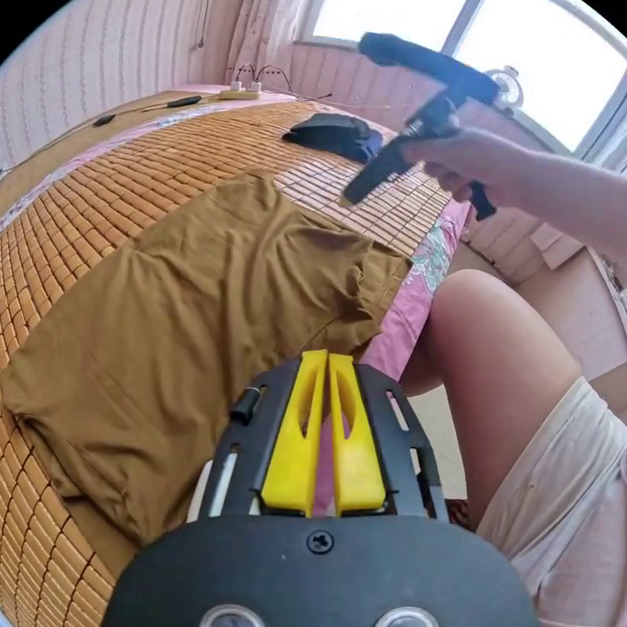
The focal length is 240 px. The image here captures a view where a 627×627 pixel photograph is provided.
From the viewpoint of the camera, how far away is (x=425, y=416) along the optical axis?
2.492 feet

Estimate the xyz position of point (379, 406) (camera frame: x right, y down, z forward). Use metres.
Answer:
(0.024, 0.034, 0.083)

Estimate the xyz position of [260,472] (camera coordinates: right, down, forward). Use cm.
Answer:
(-1.6, 4.5, 6.0)

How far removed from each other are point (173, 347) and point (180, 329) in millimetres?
19

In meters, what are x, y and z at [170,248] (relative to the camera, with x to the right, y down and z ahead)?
(-0.168, -0.080, 0.259)

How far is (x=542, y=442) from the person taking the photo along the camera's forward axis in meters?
0.134

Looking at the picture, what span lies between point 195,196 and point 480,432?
0.485m

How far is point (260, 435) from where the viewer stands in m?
0.071

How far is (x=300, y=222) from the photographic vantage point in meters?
0.320

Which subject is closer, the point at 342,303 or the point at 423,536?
the point at 423,536

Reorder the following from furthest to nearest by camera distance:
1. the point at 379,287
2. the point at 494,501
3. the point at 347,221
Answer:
the point at 347,221 → the point at 379,287 → the point at 494,501

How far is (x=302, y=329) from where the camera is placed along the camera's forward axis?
226 mm

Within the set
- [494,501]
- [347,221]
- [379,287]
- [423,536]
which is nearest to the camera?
[423,536]

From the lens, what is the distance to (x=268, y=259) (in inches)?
10.65

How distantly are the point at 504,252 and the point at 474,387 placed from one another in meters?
1.509

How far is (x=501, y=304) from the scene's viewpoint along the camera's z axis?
0.244 metres

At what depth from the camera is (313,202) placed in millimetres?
360

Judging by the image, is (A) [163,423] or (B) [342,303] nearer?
(A) [163,423]

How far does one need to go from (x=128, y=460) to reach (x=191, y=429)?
0.062 metres

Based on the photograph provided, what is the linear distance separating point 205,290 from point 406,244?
0.286 meters

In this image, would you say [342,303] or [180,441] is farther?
[342,303]

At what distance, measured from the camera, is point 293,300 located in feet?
0.797
